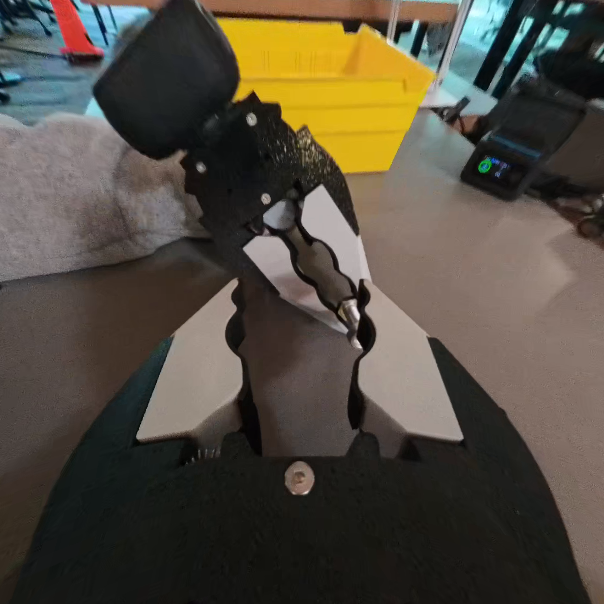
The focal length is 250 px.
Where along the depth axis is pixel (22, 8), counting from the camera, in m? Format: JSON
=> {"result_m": 2.801}
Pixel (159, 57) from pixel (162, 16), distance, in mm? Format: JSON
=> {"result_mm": 9}
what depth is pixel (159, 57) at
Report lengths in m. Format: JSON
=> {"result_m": 0.070}
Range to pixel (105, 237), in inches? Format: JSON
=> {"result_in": 8.0}
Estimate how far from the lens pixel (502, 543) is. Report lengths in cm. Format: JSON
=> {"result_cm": 4.2}
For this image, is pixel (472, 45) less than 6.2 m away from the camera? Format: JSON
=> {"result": true}
